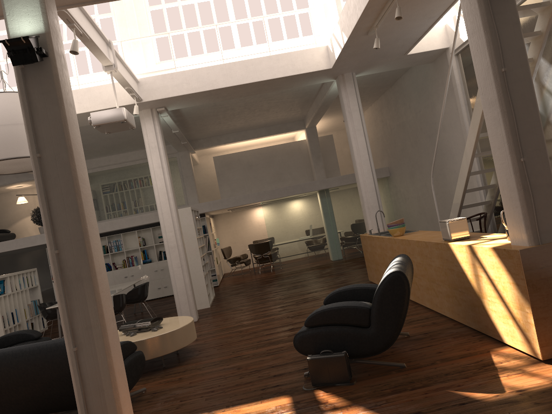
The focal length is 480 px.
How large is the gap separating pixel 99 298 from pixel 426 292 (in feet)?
17.3

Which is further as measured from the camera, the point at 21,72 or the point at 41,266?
the point at 41,266

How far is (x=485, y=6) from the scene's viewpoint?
498 cm

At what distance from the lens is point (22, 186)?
20051mm

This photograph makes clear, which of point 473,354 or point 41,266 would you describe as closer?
point 473,354

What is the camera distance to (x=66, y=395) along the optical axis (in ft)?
17.4

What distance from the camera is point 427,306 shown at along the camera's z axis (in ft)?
25.9

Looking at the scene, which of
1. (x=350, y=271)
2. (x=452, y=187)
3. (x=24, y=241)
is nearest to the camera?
(x=452, y=187)

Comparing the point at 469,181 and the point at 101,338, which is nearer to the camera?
the point at 101,338

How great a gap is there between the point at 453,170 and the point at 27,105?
32.8ft

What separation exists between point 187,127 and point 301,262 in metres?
6.09

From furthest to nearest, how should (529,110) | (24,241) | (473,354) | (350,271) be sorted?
(24,241), (350,271), (473,354), (529,110)

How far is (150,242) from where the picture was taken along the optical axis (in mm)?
17065

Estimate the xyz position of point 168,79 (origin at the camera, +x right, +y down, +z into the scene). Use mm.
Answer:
(-2328, -2760, 10349)

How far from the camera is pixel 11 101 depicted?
24.6ft

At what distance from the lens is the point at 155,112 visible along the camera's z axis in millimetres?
11055

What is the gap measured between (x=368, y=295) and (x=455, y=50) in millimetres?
6763

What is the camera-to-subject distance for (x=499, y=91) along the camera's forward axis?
16.3ft

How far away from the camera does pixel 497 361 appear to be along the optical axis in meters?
5.12

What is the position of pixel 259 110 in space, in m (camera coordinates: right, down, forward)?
(-0.51, -2.98, 14.81)

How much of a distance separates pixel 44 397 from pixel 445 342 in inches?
190

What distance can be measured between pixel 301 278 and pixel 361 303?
8.98 metres

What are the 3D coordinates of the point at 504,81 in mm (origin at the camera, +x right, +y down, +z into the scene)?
(2368, -1306, 4959)
